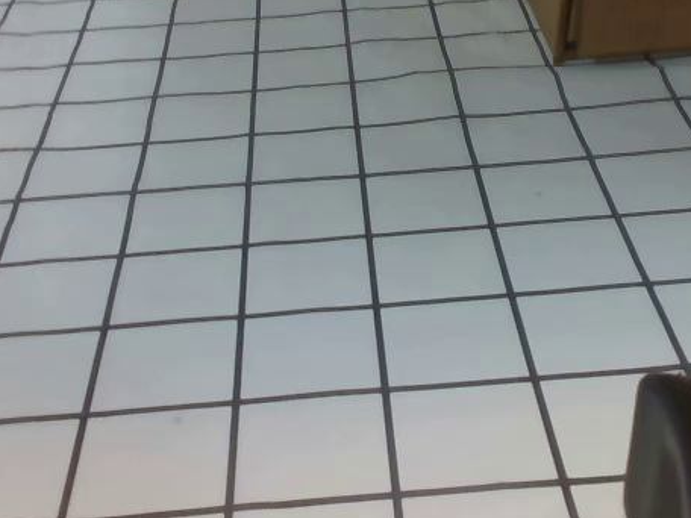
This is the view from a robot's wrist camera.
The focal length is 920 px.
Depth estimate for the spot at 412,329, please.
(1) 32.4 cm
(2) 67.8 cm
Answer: 1
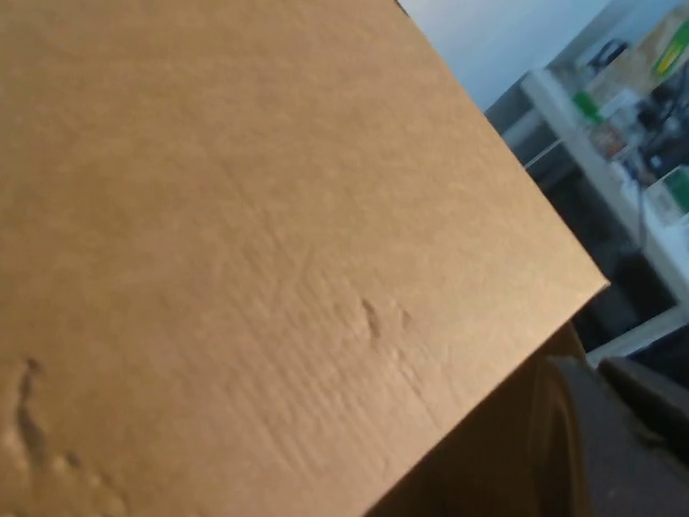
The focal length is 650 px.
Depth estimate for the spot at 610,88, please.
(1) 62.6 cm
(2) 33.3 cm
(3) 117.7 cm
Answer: 3
